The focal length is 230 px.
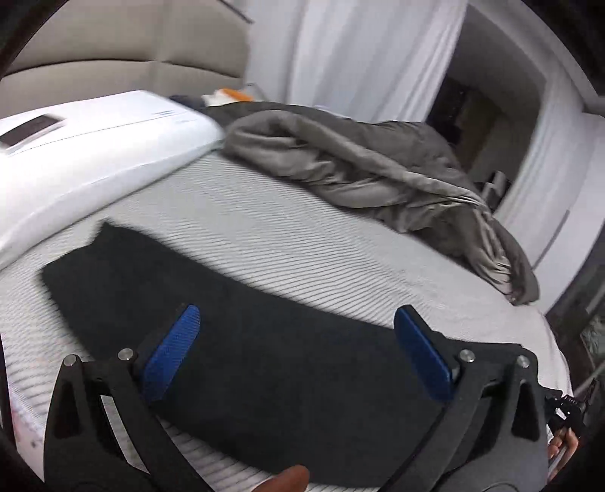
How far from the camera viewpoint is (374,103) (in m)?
1.53

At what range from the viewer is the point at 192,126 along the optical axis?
0.54 m

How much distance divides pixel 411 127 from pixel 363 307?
69.1 centimetres

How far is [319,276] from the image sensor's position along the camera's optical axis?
0.40 m

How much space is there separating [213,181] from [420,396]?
1.986ft

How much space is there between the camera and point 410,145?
0.61 meters

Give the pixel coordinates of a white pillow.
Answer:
[95, 151]

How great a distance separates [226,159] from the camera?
653mm

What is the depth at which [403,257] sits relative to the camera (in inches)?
22.91

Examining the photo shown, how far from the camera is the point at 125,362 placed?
6.0 centimetres

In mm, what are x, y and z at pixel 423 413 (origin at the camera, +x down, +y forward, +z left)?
(250, 229, -186)

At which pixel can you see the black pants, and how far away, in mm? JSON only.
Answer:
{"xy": [242, 341], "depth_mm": 259}

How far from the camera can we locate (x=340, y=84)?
147.4 centimetres

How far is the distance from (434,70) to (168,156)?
202.4 cm

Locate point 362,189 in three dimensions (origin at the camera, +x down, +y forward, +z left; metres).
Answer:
(-0.145, 0.615, -0.186)

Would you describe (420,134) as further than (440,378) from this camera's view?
Yes

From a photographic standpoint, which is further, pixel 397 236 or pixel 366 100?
pixel 366 100

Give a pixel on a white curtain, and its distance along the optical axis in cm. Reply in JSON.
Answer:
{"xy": [359, 49], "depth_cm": 127.3}

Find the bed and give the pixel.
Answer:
[303, 242]

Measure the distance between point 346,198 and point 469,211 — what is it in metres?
0.42

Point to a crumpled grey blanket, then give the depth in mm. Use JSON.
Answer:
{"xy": [378, 174], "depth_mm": 598}

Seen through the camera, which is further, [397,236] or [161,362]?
[397,236]
